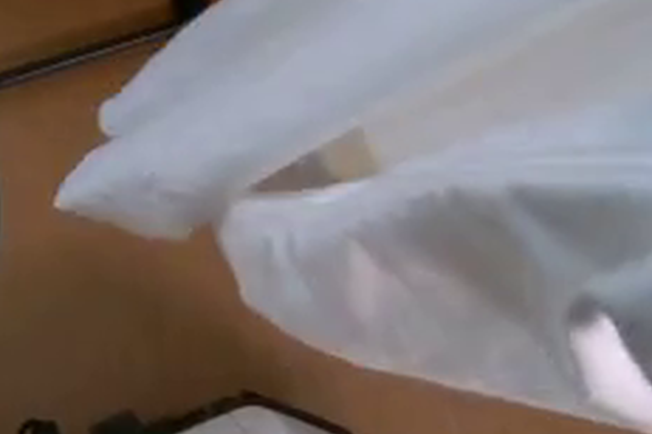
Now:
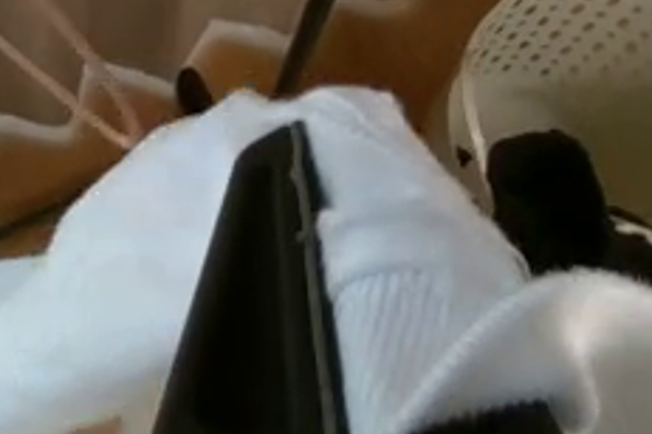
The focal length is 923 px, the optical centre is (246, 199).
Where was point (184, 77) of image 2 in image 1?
out of view
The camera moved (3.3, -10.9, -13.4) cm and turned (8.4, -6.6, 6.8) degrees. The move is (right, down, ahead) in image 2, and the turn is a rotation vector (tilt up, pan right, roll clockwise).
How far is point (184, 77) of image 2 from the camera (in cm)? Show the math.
Same point in image 1: out of view, so can't triangulate
Estimated depth ≈ 139.4 cm
